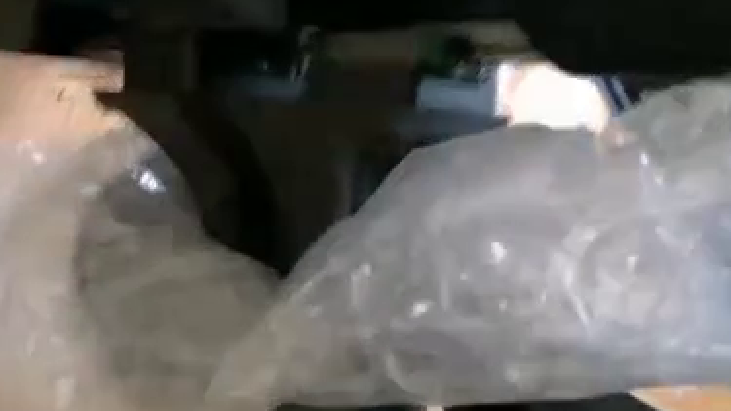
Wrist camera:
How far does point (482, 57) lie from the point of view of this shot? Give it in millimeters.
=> 115
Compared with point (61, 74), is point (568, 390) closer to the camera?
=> yes
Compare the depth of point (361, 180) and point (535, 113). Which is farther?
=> point (535, 113)
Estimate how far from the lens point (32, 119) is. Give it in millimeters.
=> 341
